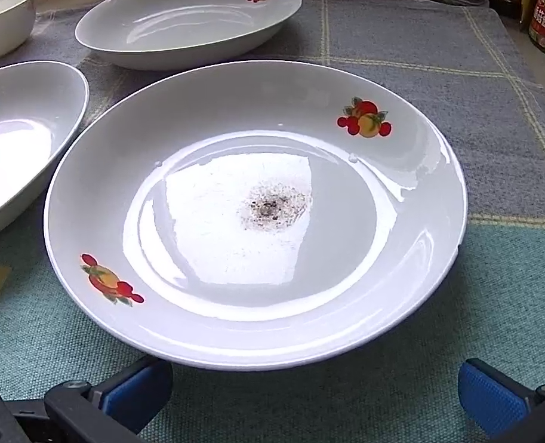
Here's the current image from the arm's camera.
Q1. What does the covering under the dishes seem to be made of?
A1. It seems to be made of woven fabric.

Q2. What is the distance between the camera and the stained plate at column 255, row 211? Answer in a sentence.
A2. The depth of the stained plate at column 255, row 211 is 20.4 cm.

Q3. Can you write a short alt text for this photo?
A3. A white dish with fruit decorations and a dark speckled patch in its middle sits on a cloth-covered surface, with other white dishes behind it.

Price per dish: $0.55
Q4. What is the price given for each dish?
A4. $0.55 per dish

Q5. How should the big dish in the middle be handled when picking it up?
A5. Gently by the rim, keeping it level.

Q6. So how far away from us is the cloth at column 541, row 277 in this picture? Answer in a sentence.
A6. The camera sees the cloth at column 541, row 277 at a depth of 18.2 cm.

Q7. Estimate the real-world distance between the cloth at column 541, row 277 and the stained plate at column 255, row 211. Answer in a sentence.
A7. The direct distance between the cloth at column 541, row 277 and the stained plate at column 255, row 211 works out to 14.0 cm.

